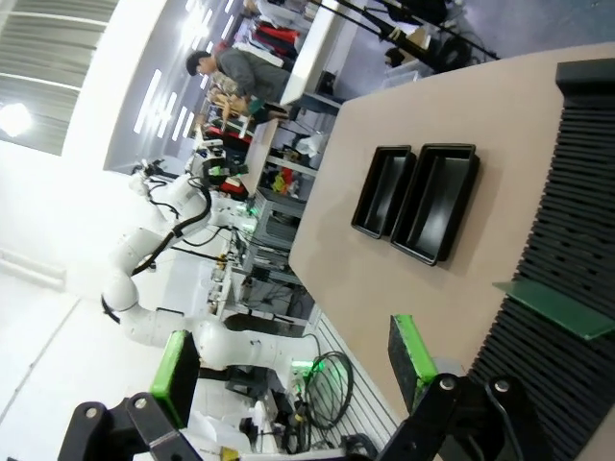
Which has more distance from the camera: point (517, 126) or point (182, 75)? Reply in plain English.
Point (182, 75) is the farther one.
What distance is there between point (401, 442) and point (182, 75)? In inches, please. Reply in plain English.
Approximately 244 inches.
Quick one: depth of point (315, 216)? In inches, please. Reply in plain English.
About 42 inches from the camera.
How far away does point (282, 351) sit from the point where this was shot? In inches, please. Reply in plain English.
Somewhere near 42 inches.
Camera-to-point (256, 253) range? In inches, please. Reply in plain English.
Around 108 inches.
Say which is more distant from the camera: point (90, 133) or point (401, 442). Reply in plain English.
Point (90, 133) is further.
